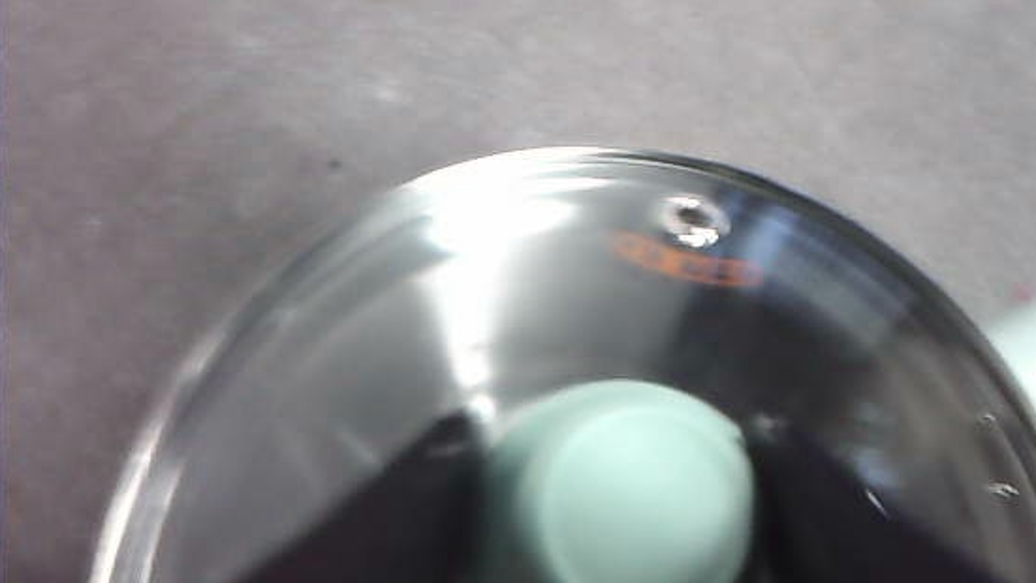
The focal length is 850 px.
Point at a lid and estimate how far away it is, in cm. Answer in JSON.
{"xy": [512, 279], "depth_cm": 17.0}
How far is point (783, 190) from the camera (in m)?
0.175
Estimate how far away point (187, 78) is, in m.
0.345
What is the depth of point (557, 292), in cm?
17.3
